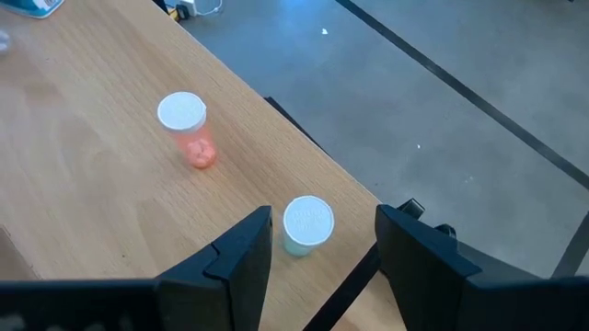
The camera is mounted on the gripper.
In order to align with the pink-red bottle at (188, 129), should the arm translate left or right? Left.
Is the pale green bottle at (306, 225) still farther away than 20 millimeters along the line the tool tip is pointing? Yes.
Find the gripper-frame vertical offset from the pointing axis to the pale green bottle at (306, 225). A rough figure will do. Down by 1 inch.
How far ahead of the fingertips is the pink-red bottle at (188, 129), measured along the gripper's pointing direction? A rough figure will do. 3 inches.
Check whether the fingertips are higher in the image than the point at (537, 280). Yes.
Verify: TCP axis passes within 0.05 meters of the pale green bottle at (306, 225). Yes.
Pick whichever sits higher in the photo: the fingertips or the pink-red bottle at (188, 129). In the photo, the pink-red bottle at (188, 129) appears higher than the fingertips.
